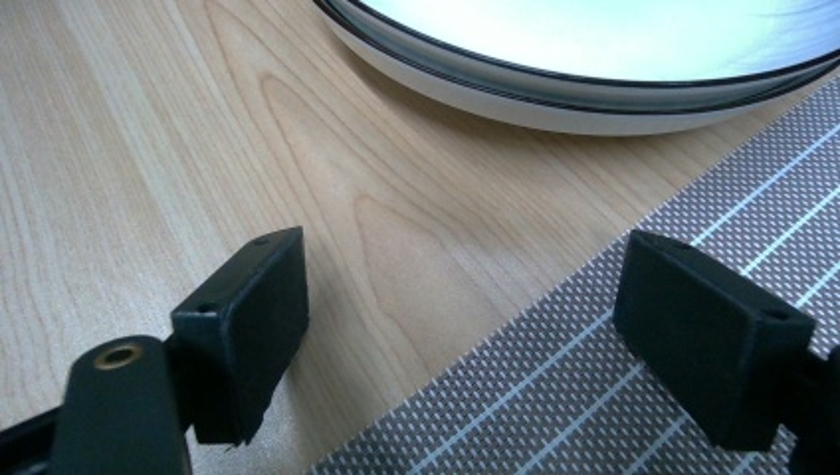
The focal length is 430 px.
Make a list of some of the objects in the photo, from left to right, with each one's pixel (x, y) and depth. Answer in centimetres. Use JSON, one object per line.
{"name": "white plate", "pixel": [450, 60], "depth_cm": 9.3}
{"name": "white plate", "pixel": [462, 95], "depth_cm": 10.1}
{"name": "gray striped placemat", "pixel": [557, 388], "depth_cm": 9.5}
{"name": "white plate", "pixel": [603, 40], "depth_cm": 13.2}

